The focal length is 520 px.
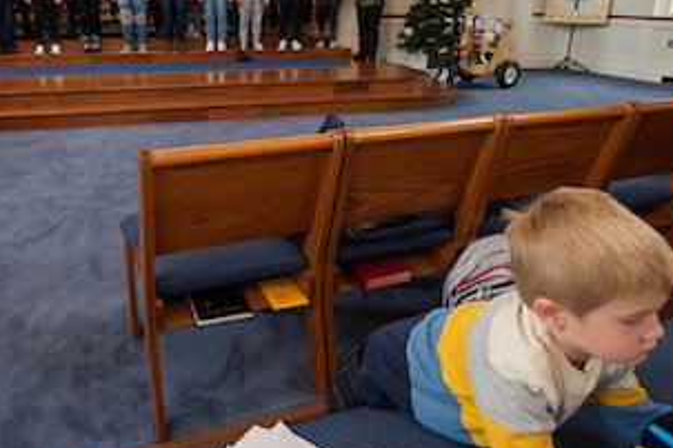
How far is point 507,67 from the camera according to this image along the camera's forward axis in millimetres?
6607

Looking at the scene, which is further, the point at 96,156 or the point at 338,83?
the point at 338,83

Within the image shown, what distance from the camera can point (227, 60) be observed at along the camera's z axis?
5.70 m

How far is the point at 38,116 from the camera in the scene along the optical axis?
3.93 meters

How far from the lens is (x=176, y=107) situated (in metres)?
4.30

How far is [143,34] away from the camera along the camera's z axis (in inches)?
214

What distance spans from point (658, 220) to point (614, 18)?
6858mm

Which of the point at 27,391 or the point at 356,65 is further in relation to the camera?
the point at 356,65

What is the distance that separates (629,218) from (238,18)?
20.4 ft

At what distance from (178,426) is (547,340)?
1.00m

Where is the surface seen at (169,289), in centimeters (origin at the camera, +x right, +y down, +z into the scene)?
(-43, 16, 131)

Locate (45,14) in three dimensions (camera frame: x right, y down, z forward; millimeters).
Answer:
(-3295, -2369, 5168)

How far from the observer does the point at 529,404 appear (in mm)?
858

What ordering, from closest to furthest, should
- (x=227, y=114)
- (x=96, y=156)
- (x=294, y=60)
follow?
(x=96, y=156) → (x=227, y=114) → (x=294, y=60)

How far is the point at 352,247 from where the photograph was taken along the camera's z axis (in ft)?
5.19

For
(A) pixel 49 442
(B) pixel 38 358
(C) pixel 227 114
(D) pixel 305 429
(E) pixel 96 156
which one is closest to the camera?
(D) pixel 305 429

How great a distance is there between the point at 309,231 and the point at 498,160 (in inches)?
23.3

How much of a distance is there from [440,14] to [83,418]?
6481 millimetres

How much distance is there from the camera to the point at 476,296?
4.25 ft

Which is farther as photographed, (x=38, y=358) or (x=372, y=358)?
(x=38, y=358)

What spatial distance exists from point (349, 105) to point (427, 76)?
5.01 feet

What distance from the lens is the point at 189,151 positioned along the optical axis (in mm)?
1099

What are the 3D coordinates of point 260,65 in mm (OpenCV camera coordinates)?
(-873, -1824, 5729)
